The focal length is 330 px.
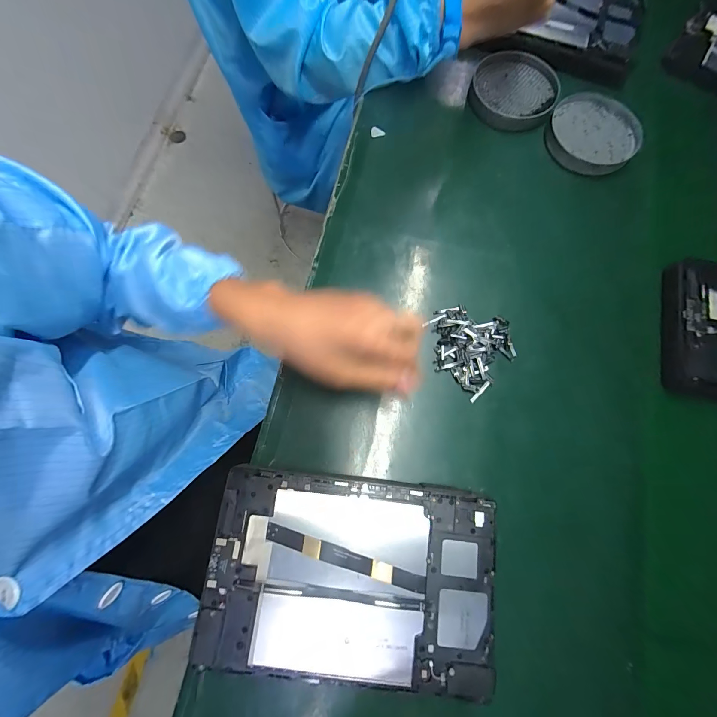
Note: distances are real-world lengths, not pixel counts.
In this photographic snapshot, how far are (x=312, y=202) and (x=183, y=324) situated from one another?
0.613 m

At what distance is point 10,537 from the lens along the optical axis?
189mm

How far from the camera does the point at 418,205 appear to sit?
405 mm

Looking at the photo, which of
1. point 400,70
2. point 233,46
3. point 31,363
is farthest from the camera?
point 233,46

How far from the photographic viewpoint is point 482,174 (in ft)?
1.383

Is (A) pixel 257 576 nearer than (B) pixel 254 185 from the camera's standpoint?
Yes

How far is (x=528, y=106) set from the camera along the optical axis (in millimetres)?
442

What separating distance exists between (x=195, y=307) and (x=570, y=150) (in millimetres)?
497

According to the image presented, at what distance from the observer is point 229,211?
55.16 inches

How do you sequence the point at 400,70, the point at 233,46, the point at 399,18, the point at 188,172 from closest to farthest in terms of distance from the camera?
1. the point at 399,18
2. the point at 400,70
3. the point at 233,46
4. the point at 188,172

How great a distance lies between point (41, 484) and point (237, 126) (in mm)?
1712

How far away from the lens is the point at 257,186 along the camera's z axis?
137.7cm

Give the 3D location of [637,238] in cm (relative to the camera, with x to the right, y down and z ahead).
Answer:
(33.6, -14.4, 39.6)

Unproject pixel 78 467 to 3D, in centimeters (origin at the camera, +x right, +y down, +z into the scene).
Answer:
(-17.5, 6.8, 20.6)

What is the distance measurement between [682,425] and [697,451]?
0.092ft

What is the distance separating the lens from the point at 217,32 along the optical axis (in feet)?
1.764

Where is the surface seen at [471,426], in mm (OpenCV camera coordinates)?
(117, 71, 342)

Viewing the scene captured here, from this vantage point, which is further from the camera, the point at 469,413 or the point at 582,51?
the point at 582,51

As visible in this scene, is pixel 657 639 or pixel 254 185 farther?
pixel 254 185

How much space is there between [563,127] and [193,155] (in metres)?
1.471

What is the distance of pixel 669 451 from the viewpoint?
0.344 m

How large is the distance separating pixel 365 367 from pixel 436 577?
19.1 cm

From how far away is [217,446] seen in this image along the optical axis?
380 mm
